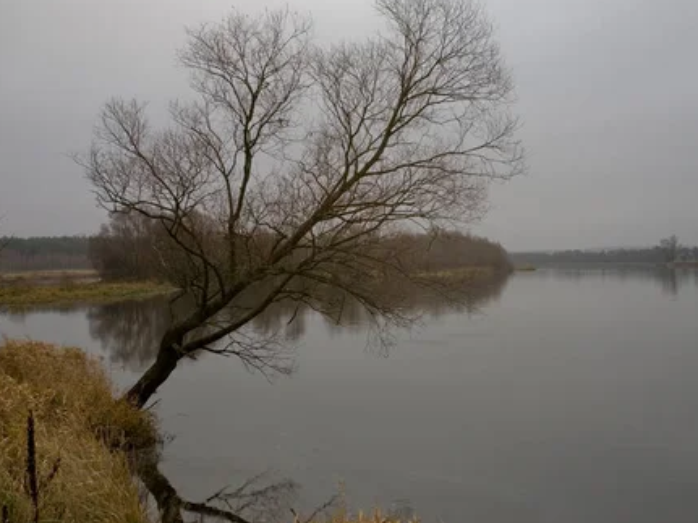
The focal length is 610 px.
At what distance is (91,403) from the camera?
27.9 feet

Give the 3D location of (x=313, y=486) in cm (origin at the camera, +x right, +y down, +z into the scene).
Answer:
(-42, 274, 765)

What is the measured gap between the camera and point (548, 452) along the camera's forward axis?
28.2ft

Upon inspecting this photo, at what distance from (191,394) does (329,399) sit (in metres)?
2.94

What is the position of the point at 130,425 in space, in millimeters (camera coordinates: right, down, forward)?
(-3090, 2321, 9143)

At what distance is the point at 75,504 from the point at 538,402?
8792mm

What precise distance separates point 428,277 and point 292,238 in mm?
2015

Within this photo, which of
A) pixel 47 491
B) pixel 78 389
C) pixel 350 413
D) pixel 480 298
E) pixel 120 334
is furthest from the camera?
pixel 480 298

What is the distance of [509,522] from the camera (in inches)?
255

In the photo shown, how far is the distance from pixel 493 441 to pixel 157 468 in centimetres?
472

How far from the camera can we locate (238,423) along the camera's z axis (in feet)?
34.7

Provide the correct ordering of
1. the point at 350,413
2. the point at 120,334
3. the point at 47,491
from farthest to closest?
the point at 120,334 > the point at 350,413 > the point at 47,491

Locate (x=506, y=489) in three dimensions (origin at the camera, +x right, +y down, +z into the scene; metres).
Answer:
(1.89, 2.74, 7.32)

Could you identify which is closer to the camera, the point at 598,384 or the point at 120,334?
the point at 598,384

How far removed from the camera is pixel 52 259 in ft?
274

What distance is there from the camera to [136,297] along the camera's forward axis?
40.3m

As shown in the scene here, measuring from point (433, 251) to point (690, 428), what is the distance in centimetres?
498

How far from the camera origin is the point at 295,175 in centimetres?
880

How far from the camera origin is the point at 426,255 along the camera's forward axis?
896cm

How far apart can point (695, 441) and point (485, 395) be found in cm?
394

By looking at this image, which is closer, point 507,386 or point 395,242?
point 395,242

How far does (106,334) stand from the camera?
21.8 m

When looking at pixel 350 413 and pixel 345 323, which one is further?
pixel 345 323
